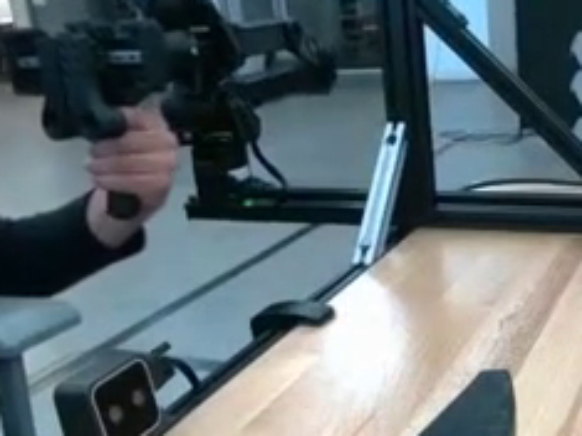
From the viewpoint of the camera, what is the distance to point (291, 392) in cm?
51.8

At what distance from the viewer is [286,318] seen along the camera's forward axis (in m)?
0.622

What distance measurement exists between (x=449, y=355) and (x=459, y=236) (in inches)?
10.16

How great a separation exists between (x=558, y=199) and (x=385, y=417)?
389 millimetres

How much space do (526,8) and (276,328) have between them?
11.972ft

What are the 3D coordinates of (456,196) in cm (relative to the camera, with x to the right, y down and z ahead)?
(17.1, -2.2, 82.1)

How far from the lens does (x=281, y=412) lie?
495 millimetres

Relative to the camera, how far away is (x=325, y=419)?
1.563 ft

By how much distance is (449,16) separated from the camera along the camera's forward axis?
30.07 inches

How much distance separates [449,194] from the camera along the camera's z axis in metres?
0.829

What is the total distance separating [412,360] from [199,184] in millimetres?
451

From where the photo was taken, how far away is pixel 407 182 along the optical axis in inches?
31.65

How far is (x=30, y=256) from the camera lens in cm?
75.7

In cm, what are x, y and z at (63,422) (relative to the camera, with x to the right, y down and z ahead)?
(-11.9, 11.1, 46.6)

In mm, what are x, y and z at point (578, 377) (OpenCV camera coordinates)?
(177, 99, 474)

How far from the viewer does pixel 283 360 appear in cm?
56.5

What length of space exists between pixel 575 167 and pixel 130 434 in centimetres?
45.8
